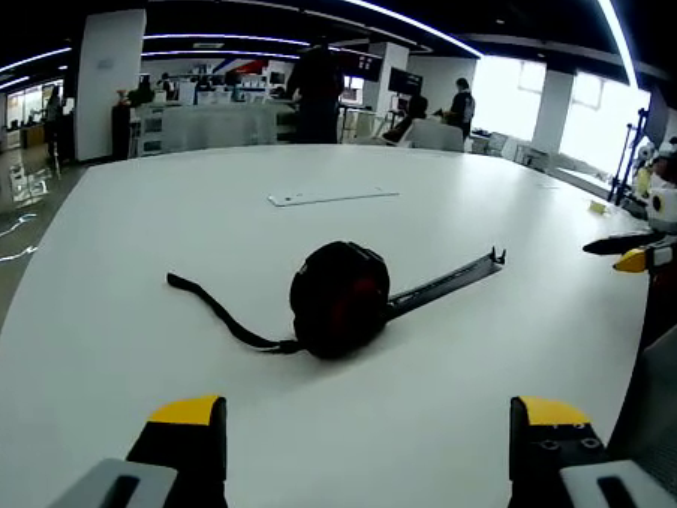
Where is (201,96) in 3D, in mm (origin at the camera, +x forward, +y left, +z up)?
(4317, 2290, 2503)

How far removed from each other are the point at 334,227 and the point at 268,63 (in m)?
7.03

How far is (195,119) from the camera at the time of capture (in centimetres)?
96.6

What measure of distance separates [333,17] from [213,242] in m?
6.15

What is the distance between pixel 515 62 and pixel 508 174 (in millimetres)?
5640

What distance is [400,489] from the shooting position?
155mm

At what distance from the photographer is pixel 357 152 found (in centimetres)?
112.9

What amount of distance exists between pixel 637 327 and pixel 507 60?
269.60 inches

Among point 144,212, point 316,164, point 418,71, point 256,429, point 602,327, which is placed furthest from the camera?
point 418,71

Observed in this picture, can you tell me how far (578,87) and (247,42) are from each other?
6.66 m

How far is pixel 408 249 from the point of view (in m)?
0.45

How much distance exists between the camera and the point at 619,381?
0.22 metres

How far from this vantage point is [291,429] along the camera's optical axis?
0.19 meters

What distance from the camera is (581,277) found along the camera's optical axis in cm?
42.8

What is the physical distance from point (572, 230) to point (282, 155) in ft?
2.92

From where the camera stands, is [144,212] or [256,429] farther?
[144,212]

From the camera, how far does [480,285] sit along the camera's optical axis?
1.243 feet

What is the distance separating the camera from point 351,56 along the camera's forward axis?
10.597 ft

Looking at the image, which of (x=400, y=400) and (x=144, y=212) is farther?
(x=144, y=212)

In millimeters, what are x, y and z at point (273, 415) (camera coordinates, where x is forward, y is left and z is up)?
(200, 49, -113)

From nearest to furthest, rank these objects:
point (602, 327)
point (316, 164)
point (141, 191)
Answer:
point (602, 327), point (141, 191), point (316, 164)

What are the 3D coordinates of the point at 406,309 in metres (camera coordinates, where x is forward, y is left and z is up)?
(0.323, -0.071, -0.058)

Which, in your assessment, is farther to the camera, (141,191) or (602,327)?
(141,191)
